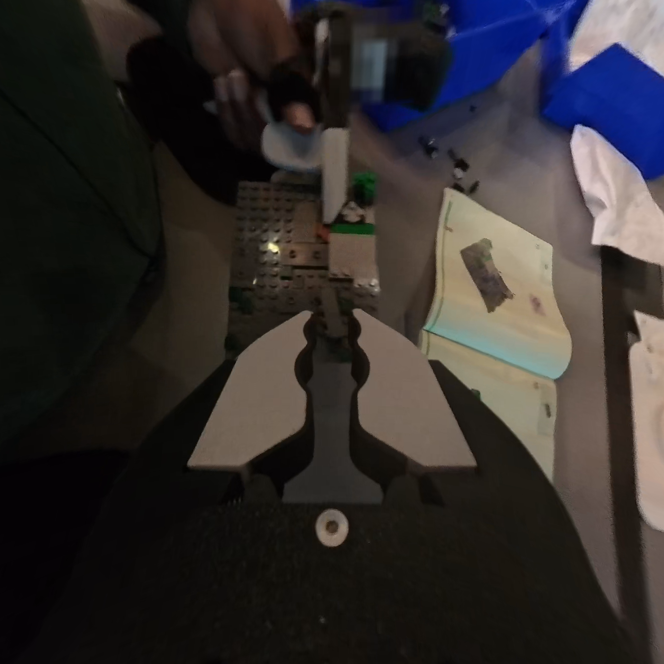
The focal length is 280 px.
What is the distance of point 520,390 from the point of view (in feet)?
0.98

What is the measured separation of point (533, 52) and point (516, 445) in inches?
29.02

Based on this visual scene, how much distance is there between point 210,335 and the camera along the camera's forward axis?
222 mm

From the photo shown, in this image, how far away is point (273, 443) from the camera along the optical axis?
0.222 feet

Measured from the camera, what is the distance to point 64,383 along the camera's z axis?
169mm

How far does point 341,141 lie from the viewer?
0.17 meters

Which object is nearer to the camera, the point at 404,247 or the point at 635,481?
the point at 404,247

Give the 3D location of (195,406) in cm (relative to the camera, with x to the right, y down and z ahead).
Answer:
(-3.8, 2.1, 7.8)

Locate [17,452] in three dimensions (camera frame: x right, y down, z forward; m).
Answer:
(-0.193, 0.074, 0.171)

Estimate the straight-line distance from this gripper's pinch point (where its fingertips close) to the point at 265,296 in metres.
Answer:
0.06

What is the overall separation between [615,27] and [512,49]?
26.2cm

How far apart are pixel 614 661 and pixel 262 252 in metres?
0.20

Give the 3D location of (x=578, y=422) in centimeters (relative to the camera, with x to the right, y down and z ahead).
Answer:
(28.3, 10.4, 32.0)

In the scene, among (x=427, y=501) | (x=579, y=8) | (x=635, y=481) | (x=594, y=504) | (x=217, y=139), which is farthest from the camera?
(x=579, y=8)

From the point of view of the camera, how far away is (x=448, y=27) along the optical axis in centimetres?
41.9

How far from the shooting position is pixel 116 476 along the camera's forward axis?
173 millimetres

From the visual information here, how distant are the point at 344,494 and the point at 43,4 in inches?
12.62

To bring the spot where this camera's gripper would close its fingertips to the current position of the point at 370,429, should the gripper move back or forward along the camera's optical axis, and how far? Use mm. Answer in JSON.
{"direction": "back", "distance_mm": 73}

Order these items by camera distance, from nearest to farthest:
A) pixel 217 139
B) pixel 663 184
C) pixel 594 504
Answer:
pixel 217 139 → pixel 594 504 → pixel 663 184

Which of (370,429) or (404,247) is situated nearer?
(370,429)

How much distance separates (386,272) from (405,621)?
0.27 metres

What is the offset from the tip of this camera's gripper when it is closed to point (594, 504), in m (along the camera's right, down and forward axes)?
(0.282, 0.194, 0.155)

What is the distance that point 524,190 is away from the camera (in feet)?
1.28

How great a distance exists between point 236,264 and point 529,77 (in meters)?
0.62

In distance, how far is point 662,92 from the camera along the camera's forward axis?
38.6 cm

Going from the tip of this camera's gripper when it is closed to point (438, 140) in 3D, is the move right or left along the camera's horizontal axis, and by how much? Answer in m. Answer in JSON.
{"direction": "right", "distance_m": 0.137}
